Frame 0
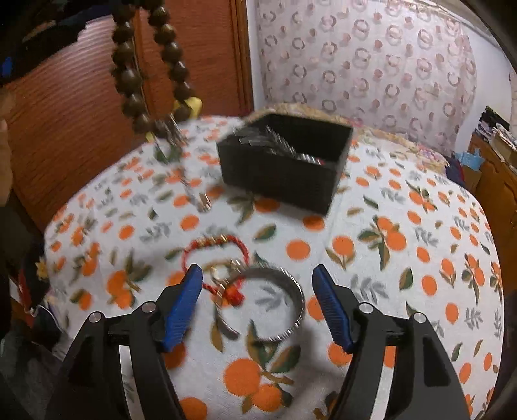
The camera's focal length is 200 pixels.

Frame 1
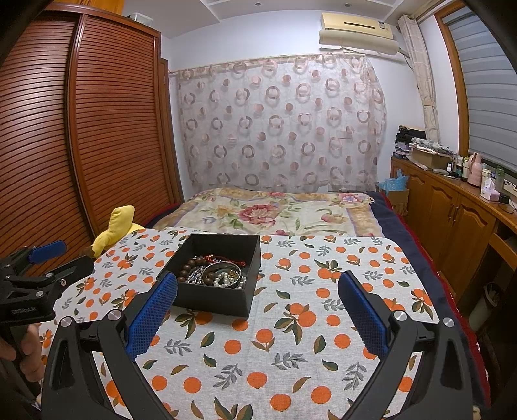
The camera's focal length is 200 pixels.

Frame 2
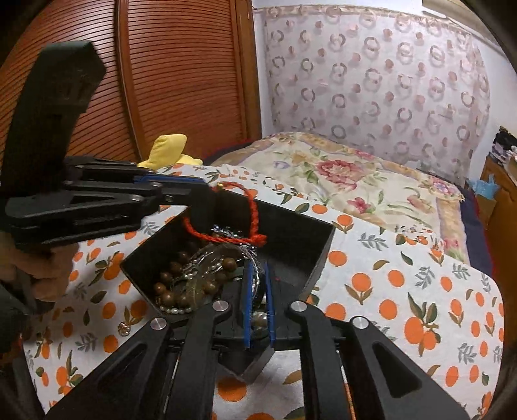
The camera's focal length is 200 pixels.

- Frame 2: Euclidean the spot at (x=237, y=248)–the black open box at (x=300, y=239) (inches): 2.3
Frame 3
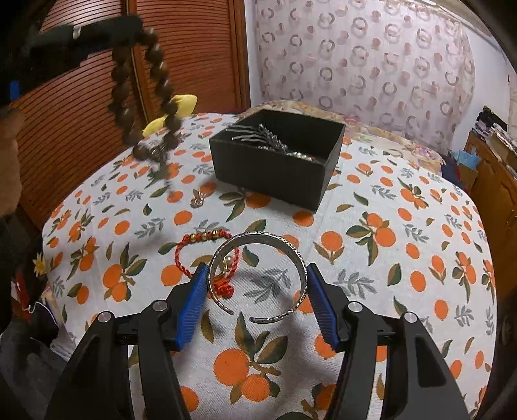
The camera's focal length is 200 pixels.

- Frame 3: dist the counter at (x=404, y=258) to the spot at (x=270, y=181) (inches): 6.2
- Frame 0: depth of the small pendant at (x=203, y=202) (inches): 8.6
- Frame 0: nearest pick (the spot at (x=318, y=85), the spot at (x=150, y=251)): spot at (x=150, y=251)
